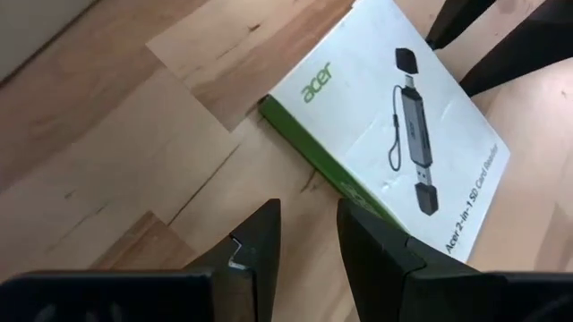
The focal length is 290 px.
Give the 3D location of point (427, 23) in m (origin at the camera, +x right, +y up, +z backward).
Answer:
(0.083, 0.084, -0.173)

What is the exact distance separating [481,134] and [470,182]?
0.029 metres

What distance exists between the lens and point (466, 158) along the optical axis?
14.4cm

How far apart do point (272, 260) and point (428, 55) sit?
0.127 meters

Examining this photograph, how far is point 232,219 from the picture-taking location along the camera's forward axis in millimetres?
112

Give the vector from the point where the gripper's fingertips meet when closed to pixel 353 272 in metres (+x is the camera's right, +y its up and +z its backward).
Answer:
(0.010, -0.014, 0.021)

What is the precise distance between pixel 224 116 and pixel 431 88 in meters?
0.101

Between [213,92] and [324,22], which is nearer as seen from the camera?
[213,92]

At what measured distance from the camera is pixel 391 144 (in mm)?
124

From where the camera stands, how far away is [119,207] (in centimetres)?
9.7

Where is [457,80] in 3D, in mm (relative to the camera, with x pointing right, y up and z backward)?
(104, 51, -177)

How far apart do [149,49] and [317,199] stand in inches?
3.49

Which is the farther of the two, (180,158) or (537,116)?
(537,116)

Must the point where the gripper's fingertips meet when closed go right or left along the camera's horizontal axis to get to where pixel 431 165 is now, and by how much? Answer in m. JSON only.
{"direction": "right", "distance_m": 0.055}

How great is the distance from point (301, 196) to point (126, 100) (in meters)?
0.076

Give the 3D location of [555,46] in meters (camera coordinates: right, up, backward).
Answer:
(0.125, 0.055, -0.134)

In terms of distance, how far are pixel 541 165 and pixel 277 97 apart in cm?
21.3

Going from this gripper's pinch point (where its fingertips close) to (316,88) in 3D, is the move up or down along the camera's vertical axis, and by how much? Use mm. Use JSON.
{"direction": "up", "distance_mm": 48}

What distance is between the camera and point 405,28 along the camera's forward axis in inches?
5.48

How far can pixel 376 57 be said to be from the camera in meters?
0.128

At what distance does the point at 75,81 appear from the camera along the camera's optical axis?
95 millimetres

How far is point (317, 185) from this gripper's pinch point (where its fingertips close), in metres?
0.021

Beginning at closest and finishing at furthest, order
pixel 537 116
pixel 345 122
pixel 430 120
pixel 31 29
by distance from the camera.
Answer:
pixel 31 29, pixel 345 122, pixel 430 120, pixel 537 116

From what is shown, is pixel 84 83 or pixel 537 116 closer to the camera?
pixel 84 83

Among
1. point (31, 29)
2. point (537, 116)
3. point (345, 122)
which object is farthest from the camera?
point (537, 116)

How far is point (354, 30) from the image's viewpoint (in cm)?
12.5

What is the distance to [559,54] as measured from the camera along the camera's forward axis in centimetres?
13.5
